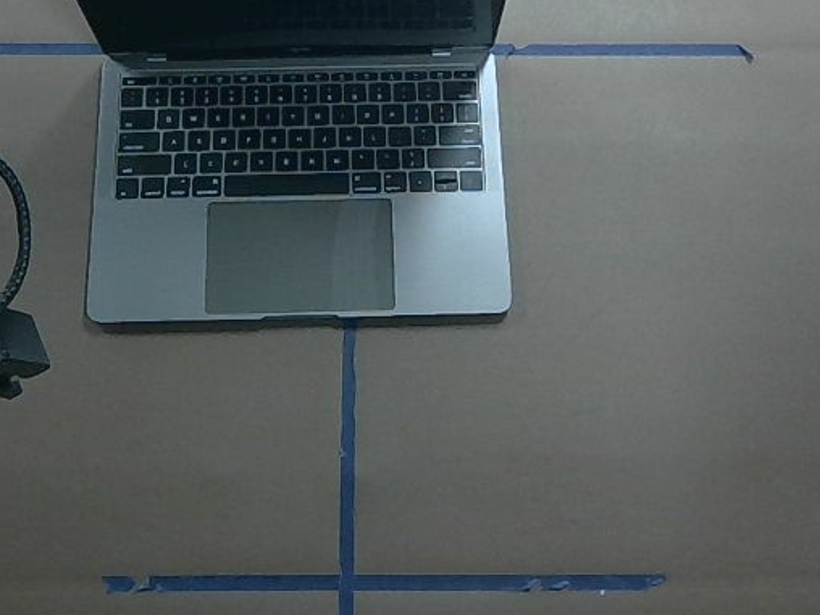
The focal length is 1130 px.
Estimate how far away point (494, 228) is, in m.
0.836
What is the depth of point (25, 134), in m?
0.866
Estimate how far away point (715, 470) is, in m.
0.788
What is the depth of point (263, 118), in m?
0.863
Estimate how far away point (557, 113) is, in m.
0.885
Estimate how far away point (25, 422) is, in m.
0.792
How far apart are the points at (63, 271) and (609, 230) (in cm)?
40.7
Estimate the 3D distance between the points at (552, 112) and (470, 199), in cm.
10.4
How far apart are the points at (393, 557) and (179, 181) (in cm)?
31.3
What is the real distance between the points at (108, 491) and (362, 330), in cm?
20.8
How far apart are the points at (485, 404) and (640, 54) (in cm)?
30.7
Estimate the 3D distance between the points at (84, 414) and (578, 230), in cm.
38.4
